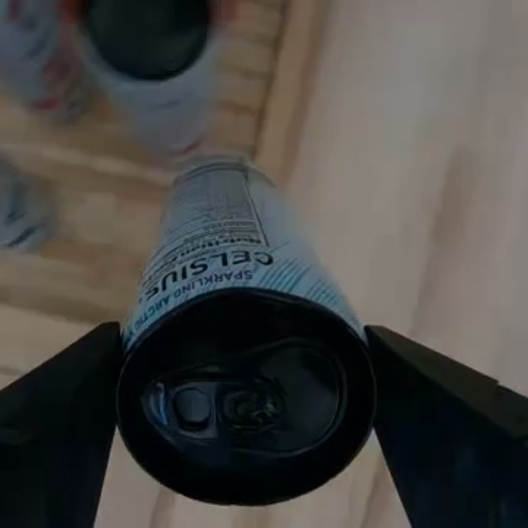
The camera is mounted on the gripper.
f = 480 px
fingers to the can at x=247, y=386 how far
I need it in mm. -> 15 millimeters
